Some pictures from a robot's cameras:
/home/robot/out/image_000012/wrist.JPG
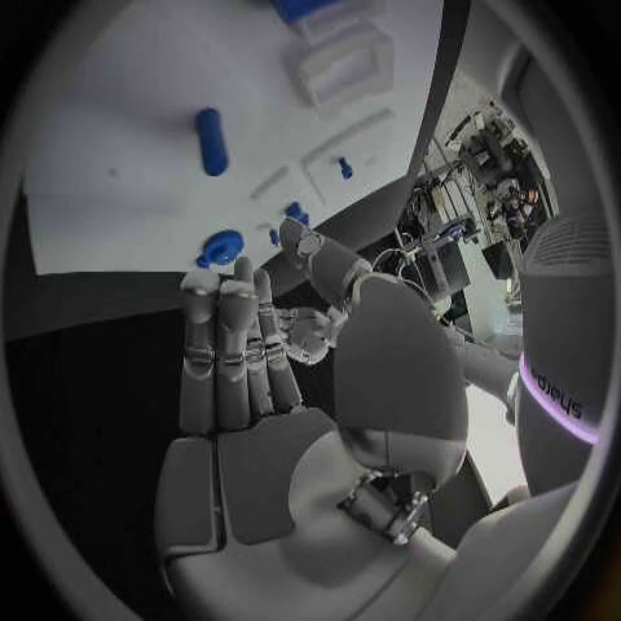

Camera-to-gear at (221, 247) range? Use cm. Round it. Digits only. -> 22
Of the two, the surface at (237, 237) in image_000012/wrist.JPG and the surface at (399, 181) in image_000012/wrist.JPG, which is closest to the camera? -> surface at (237, 237) in image_000012/wrist.JPG
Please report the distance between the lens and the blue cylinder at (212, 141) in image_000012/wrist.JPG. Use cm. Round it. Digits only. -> 7
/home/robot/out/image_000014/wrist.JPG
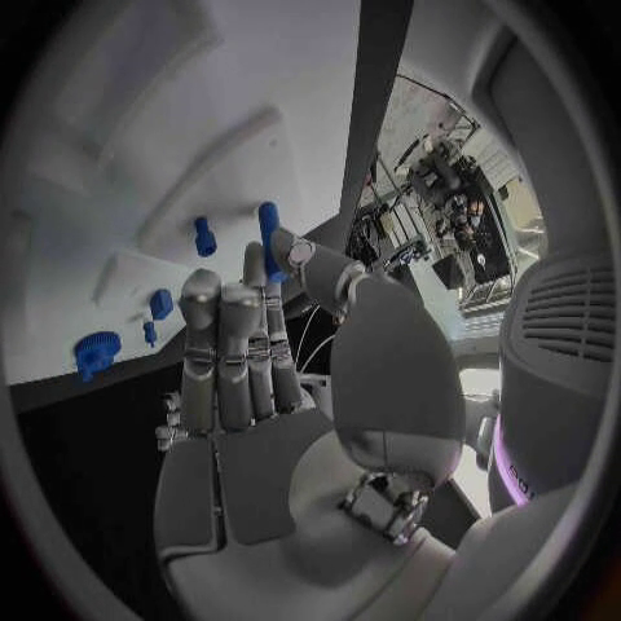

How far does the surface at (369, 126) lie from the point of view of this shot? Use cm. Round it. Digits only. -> 11
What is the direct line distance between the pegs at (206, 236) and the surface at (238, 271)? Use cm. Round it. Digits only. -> 12
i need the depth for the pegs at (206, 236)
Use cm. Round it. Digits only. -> 10
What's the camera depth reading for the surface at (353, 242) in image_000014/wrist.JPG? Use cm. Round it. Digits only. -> 126
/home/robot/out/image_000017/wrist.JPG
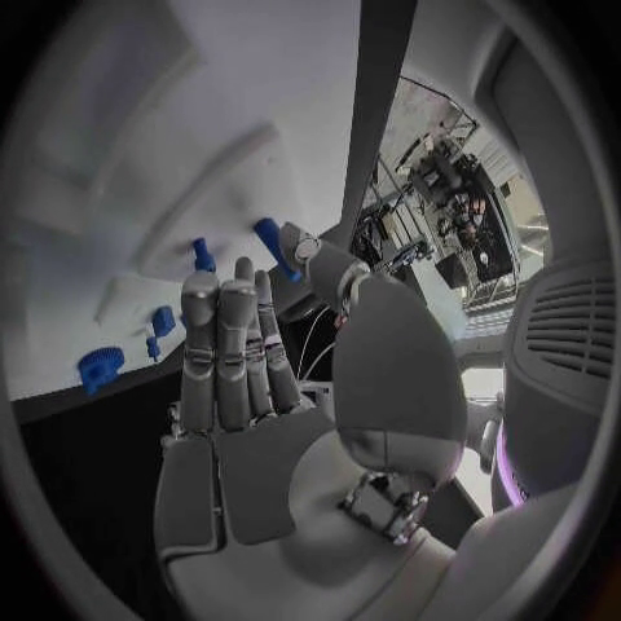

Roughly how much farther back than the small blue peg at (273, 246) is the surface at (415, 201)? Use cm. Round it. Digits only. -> 232
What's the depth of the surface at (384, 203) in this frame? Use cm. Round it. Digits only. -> 112
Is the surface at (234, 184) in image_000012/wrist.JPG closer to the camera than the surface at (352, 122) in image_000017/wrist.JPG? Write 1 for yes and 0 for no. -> 0
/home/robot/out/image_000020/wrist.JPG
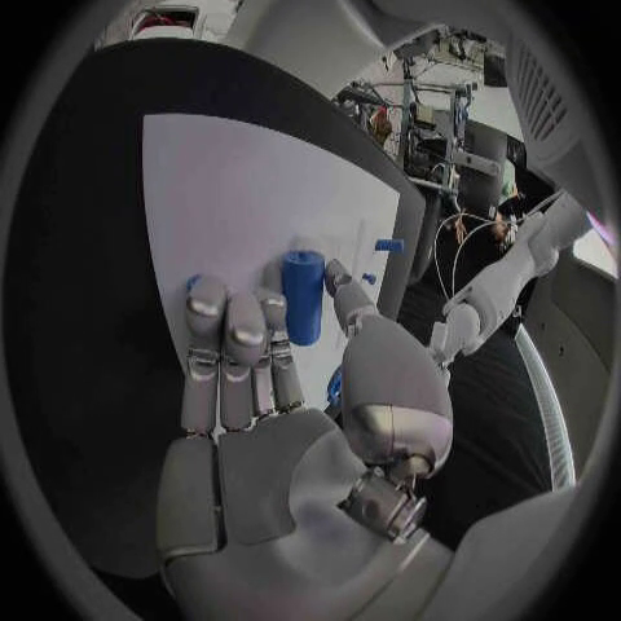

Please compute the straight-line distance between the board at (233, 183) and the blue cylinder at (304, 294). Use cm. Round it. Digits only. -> 9
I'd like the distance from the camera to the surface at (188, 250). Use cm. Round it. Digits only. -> 9
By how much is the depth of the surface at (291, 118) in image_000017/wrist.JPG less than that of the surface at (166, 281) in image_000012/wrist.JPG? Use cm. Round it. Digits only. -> 18
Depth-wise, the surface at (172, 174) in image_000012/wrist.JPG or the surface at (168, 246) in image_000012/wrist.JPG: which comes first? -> surface at (172, 174) in image_000012/wrist.JPG
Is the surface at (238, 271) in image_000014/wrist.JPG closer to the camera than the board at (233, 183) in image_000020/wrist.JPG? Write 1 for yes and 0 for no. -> 0
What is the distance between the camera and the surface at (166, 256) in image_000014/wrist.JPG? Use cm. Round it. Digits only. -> 11
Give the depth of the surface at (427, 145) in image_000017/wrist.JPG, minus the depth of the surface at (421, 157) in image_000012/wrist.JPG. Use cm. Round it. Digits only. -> 112
